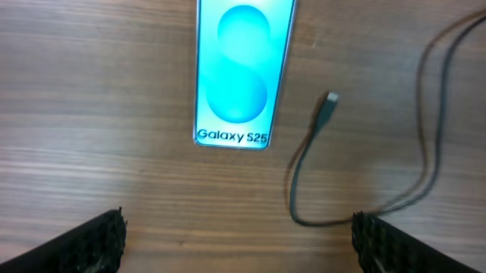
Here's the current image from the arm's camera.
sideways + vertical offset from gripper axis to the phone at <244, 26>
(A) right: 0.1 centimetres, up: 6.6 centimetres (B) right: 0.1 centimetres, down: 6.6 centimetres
(A) right: 0.1 centimetres, up: 6.6 centimetres

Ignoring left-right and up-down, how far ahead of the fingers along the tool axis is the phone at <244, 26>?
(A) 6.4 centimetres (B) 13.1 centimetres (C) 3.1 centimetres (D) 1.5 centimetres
(B) 13.1 centimetres

